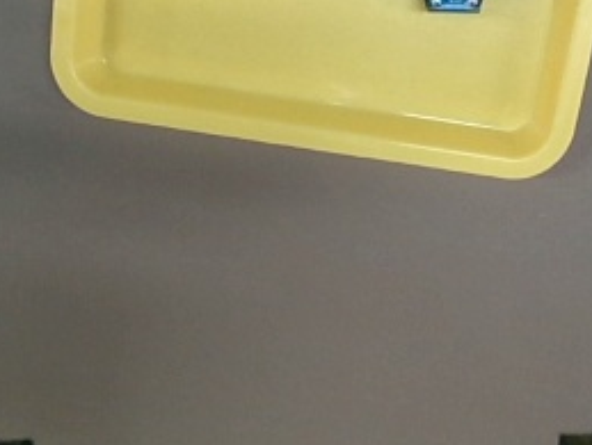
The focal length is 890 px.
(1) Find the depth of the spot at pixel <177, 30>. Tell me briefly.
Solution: Roughly 571mm from the viewpoint.
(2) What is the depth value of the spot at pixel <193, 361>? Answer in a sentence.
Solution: It's roughly 653mm from the lens.
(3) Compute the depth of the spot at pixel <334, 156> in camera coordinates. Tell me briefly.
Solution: About 589mm from the camera.
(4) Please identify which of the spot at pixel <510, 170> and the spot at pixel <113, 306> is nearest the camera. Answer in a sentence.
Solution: The spot at pixel <510, 170> is closer.
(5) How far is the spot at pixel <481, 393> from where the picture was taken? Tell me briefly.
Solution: Depth: 639mm.
